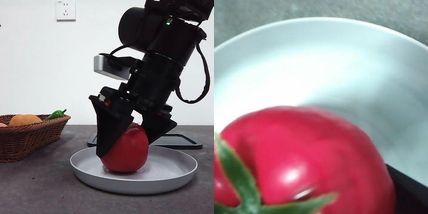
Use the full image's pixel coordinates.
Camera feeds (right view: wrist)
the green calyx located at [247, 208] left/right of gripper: left
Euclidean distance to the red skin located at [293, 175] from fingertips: 0.05 m
